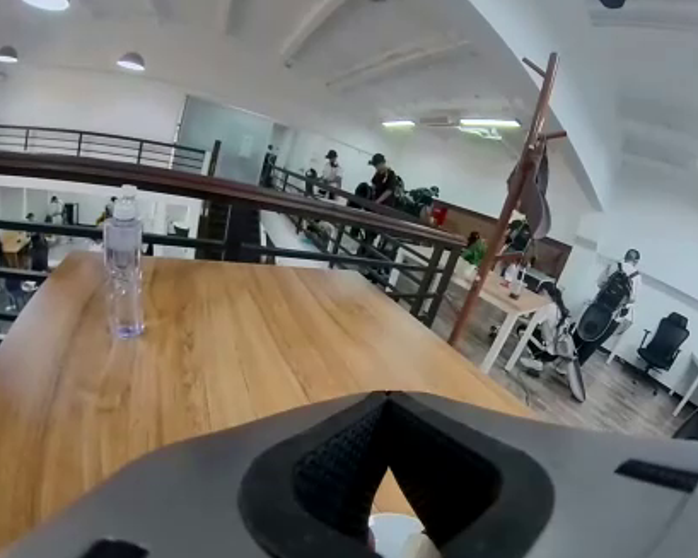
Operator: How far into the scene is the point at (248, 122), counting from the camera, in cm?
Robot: 546 cm
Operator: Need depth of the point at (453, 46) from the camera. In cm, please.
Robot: 239 cm
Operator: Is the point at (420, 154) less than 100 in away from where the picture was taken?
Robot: nope
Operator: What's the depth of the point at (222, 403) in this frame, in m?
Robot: 0.36 m
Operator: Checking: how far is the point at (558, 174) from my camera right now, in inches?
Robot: 129 in
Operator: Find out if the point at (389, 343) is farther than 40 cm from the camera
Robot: yep
